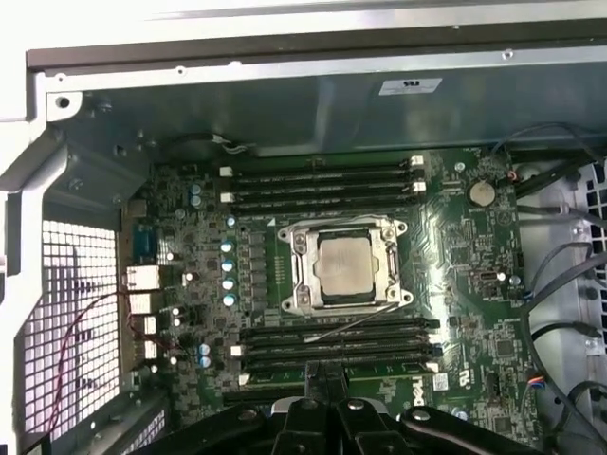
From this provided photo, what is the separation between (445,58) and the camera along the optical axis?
6.13 inches

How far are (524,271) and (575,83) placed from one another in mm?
170

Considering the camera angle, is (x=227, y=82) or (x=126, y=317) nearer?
(x=227, y=82)

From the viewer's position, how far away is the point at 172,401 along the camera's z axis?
11.38 inches

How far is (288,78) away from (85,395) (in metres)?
0.205

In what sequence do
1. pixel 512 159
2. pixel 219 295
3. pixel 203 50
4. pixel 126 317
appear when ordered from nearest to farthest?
pixel 203 50
pixel 126 317
pixel 219 295
pixel 512 159

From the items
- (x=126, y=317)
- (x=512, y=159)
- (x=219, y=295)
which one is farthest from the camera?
(x=512, y=159)

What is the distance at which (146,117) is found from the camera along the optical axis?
0.687 feet

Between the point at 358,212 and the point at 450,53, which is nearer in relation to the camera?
the point at 450,53

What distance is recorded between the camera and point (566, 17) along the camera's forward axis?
0.156 meters

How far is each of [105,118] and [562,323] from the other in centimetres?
36.0

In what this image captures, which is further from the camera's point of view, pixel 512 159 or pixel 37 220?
pixel 512 159

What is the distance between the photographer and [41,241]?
6.46 inches

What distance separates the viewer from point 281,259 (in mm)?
297

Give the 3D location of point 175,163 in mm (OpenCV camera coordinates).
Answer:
(-100, -54, 300)

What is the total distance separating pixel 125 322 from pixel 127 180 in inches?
4.04

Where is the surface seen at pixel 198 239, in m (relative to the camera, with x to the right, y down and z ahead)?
(-0.082, 0.006, 0.299)

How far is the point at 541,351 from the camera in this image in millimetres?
305

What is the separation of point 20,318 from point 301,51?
6.26 inches

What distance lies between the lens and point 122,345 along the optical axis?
25.8 cm

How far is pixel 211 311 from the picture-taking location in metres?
0.294

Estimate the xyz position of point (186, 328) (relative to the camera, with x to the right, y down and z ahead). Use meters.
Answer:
(-0.090, 0.076, 0.293)

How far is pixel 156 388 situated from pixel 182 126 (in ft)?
0.643
